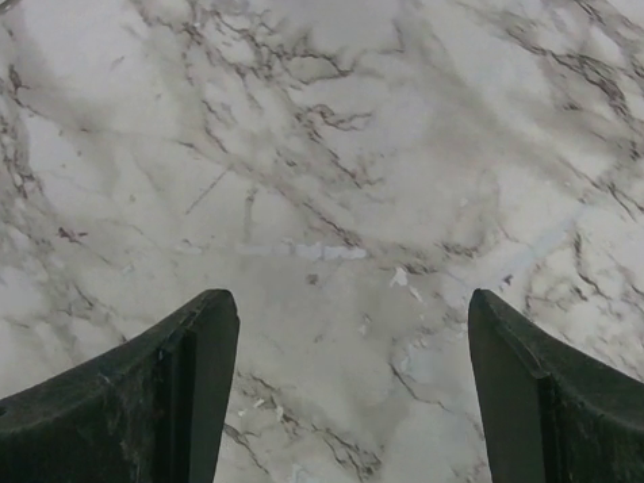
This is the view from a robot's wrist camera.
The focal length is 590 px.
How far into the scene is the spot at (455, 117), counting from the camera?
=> Approximately 26.6cm
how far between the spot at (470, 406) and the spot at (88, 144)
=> Approximately 21.3cm
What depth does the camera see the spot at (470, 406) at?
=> Approximately 24.1cm
